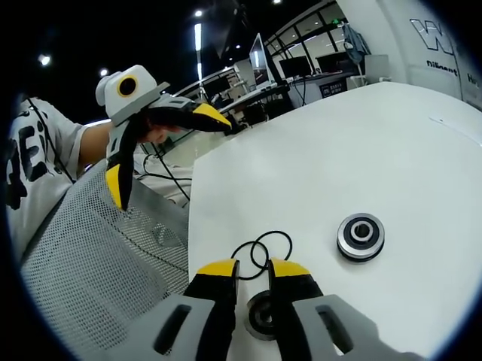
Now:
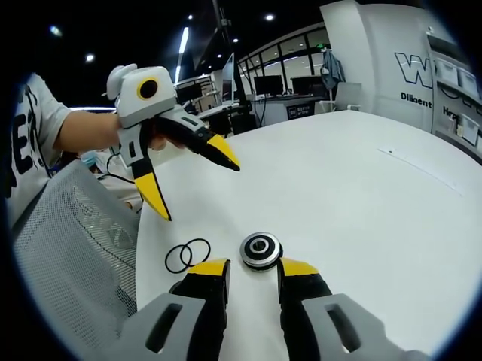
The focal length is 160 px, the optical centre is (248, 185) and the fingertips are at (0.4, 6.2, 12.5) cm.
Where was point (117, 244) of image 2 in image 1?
[162, 245]
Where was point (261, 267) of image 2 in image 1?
[362, 258]
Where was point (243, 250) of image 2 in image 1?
[342, 236]
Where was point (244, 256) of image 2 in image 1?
[344, 244]
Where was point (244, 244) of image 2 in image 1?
[342, 229]
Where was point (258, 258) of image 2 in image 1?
[360, 247]
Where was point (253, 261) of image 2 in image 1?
[355, 251]
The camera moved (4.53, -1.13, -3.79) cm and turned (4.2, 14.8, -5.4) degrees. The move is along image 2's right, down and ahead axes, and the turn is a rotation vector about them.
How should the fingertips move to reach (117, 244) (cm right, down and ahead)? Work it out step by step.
Match in image 1: (162, 245)
Lens distortion: too large to triangulate
Depth ≈ 18.4 cm
Right of the camera ≈ -21.9 cm
Down from the camera ≈ 9.9 cm
From the fingertips = (right, down, depth) - fingertips = (-21.9, 9.9, 18.4) - (0.4, 6.2, 12.5) = (-22.3, 3.7, 5.9) cm
Between the fingers? no
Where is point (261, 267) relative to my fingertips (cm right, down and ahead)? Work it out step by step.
Match in image 1: (362, 258)
Lens distortion: too large to triangulate
Depth ≈ 14.0 cm
Right of the camera ≈ 1.2 cm
Down from the camera ≈ 7.9 cm
From the fingertips = (right, down, depth) - fingertips = (1.2, 7.9, 14.0) - (0.4, 6.2, 12.5) = (0.8, 1.7, 1.5) cm
Between the fingers? maybe
